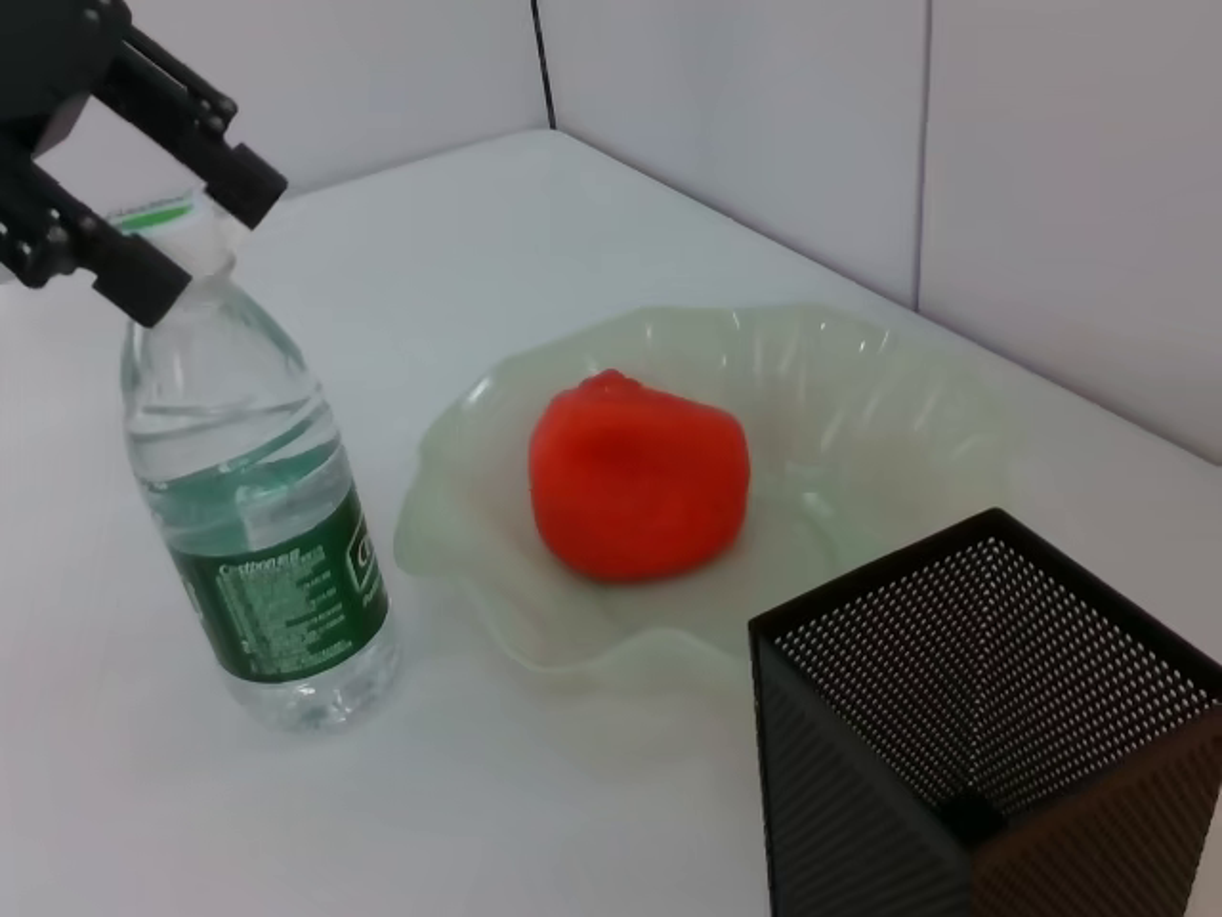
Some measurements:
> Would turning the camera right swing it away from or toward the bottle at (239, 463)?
away from
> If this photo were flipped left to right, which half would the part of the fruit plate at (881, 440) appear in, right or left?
left
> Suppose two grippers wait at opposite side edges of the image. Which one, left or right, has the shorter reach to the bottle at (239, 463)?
left
